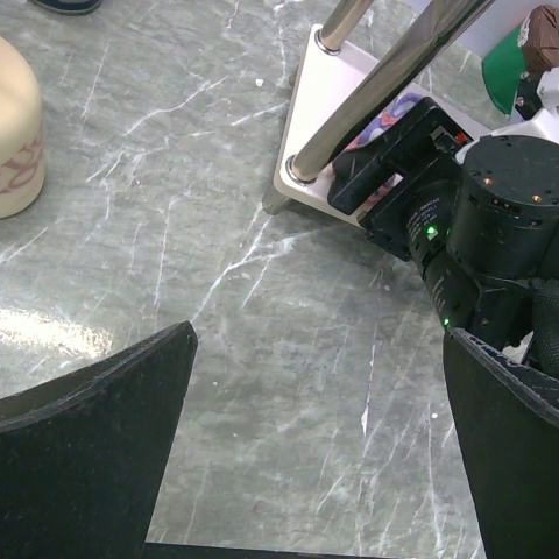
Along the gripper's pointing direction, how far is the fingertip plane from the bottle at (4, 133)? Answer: about 5.3 inches
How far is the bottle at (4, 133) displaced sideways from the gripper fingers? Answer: 6.9 inches to the left
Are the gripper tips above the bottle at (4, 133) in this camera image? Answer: no
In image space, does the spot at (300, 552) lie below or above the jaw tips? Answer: below
